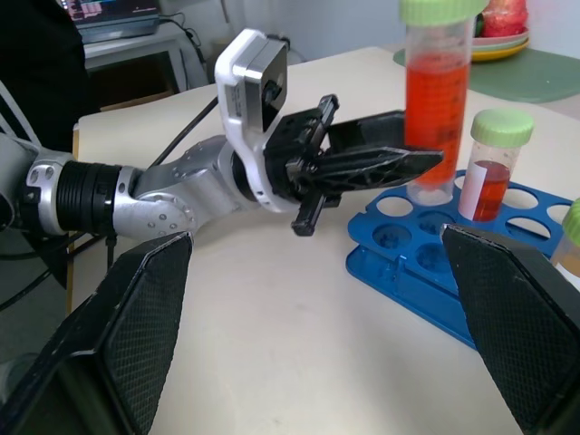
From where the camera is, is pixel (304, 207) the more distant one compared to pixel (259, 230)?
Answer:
No
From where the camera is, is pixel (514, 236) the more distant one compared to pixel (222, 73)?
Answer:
Yes
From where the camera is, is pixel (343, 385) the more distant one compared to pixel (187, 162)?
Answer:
No
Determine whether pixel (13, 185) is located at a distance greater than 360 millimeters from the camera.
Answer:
No
